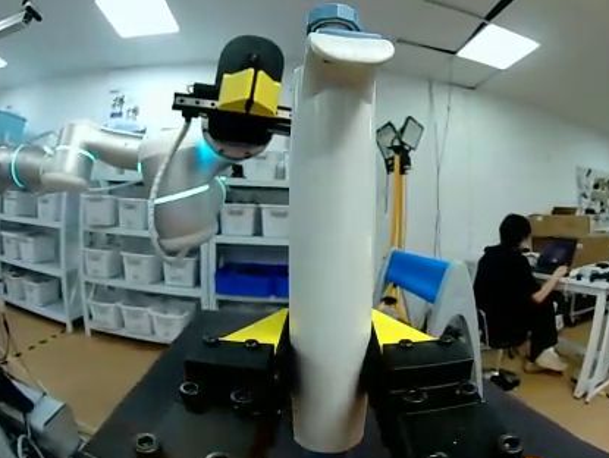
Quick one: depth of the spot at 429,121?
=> 2.82 meters.
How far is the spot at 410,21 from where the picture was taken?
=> 1.89 meters.
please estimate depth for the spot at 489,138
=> 2.87 meters.
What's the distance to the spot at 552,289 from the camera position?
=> 1.47 meters.
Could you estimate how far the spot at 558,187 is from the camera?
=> 2.95 meters.
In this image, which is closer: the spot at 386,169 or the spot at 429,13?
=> The spot at 429,13.
